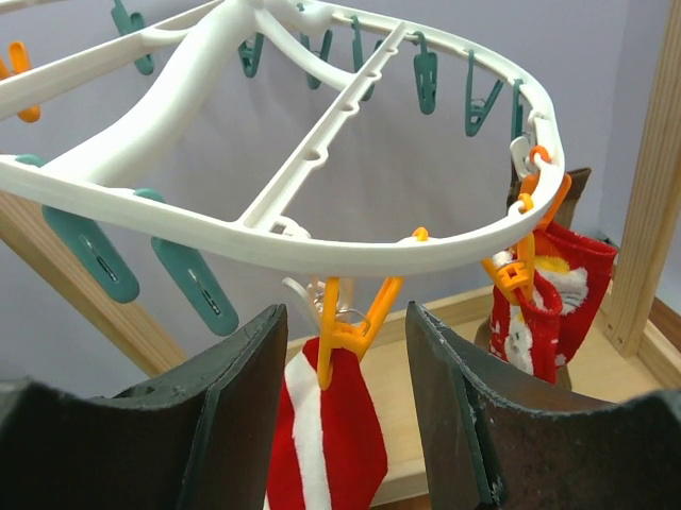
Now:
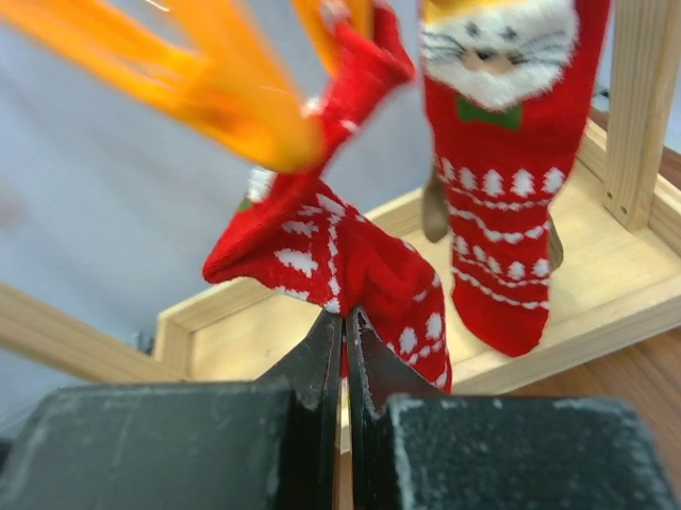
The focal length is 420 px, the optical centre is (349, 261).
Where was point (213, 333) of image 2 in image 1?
hidden
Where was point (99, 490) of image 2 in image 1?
on the gripper
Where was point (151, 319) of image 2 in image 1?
hidden
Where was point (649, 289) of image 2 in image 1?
hidden
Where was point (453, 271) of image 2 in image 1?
hidden
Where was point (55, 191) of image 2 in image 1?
hidden
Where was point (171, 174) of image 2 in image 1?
hidden
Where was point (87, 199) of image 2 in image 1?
hidden
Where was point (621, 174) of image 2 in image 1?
[621, 314]
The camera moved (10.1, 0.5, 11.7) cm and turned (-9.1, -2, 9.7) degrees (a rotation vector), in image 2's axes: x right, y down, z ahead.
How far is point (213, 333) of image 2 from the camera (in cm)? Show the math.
In image 1: hidden, so can't triangulate
Estimated depth ≈ 55.8 cm
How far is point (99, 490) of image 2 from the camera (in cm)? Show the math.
In image 1: it moves with the camera, so can't triangulate
Estimated depth ≈ 2.9 cm
